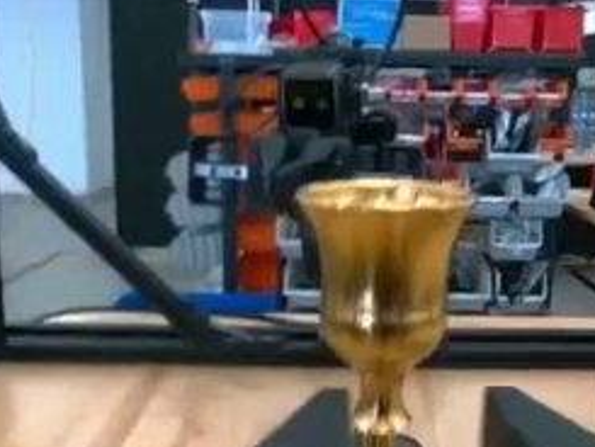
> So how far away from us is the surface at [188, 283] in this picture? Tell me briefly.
The camera is separated from the surface at [188, 283] by 276 cm.
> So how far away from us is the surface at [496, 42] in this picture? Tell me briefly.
The camera is separated from the surface at [496, 42] by 226 cm.
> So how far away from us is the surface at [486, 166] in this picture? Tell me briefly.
The camera is separated from the surface at [486, 166] by 224 cm.
